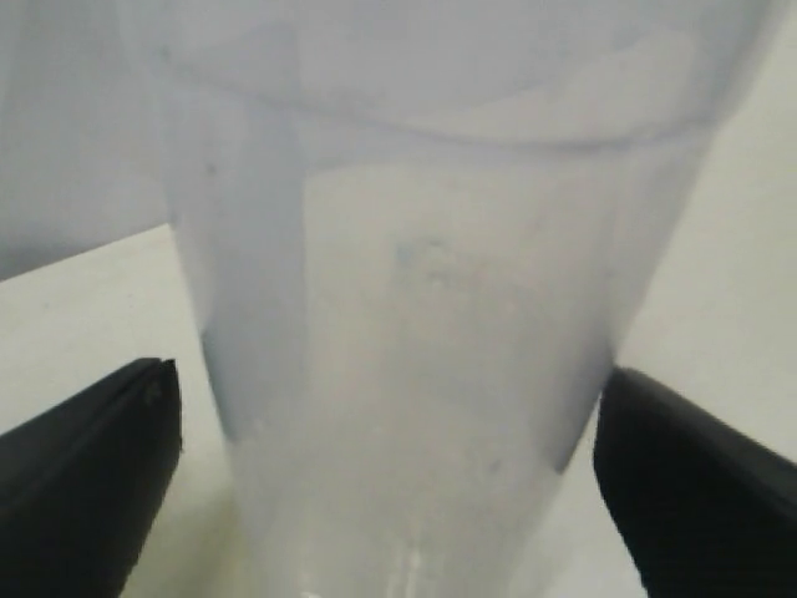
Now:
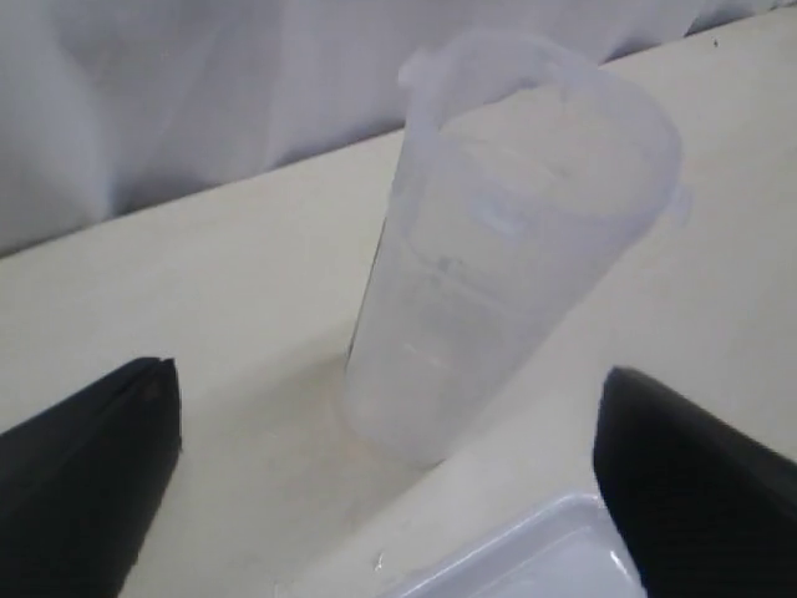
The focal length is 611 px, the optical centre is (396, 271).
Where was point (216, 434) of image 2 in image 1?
out of view
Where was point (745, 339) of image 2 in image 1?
out of view
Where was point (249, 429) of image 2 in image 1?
out of view
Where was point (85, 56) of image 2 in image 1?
out of view
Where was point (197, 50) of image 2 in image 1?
out of view
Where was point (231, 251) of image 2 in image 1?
[87, 329]
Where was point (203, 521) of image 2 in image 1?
out of view
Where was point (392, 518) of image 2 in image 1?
out of view
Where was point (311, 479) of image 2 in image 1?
out of view
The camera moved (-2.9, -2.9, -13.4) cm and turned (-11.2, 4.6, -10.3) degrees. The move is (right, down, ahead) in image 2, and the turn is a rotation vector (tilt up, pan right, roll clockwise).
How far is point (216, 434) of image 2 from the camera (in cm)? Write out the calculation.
Match in image 1: out of view, so can't triangulate
Estimated depth ≈ 26.7 cm
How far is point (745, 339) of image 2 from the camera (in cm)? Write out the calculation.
Match in image 1: out of view, so can't triangulate
Estimated depth ≈ 38.4 cm
